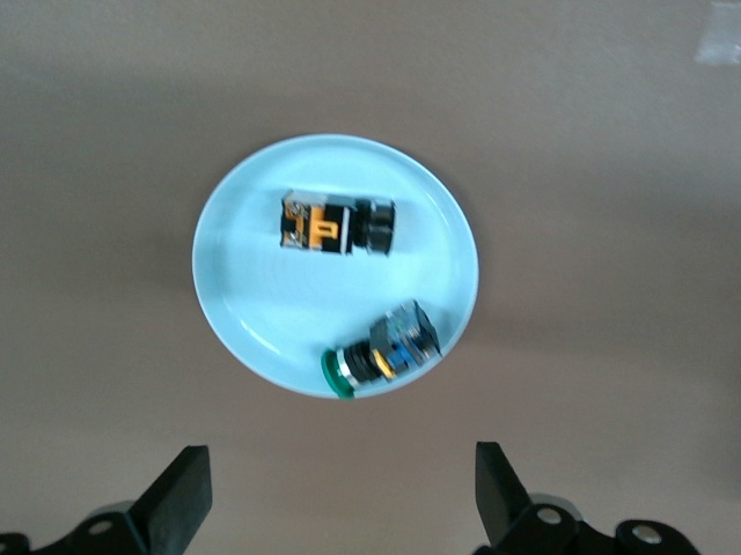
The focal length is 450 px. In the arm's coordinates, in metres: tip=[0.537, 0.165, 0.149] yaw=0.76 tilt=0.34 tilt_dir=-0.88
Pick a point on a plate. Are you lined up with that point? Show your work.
Plate: pixel (243, 278)
Spot straight below the gripper: (363, 277)
Offset right in the image ≈ -0.081 m
Offset up in the image ≈ 0.001 m
Image right, in the arm's axes = (cos(yaw), sin(yaw)) = (cos(0.76), sin(0.76)) = (0.725, 0.689)
Image up, in the arm's axes = (-sin(yaw), cos(yaw)) = (-0.689, 0.725)
Move = offset right × image right + offset up × image up = -0.081 × (0.725, 0.689) + 0.001 × (-0.689, 0.725) = (-0.059, -0.055) m
Target = tip + move = (0.537, 0.165) + (-0.059, -0.055) = (0.478, 0.110) m
Distance to move = √((-0.059)² + (-0.055)²) = 0.081 m
Lined up (within 0.02 m)? 0.081 ≥ 0.02, so no
